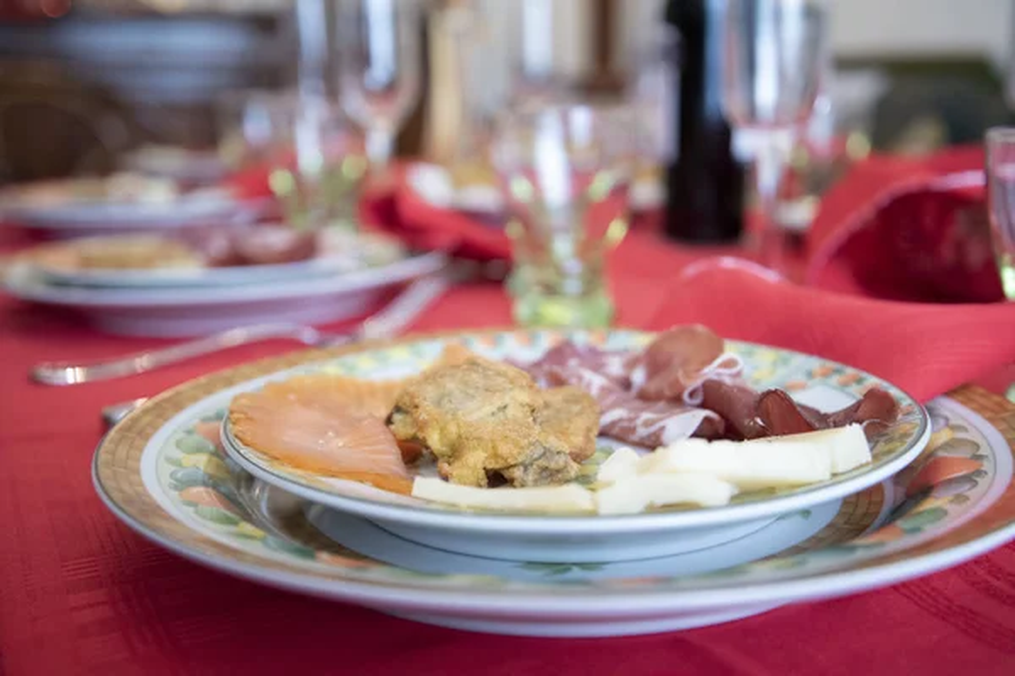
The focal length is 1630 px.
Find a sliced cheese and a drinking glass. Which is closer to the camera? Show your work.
Sliced cheese: pixel (767, 458), depth ≈ 41.0 cm
Drinking glass: pixel (564, 207), depth ≈ 81.1 cm
Depths: 41.0 < 81.1
Closer: sliced cheese
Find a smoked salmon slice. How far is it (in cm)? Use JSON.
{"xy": [332, 425], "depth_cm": 47.2}
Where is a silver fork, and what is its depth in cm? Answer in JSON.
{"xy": [247, 337], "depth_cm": 71.3}
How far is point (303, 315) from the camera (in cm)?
79.6
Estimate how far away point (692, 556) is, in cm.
42.7
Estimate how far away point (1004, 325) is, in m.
0.56
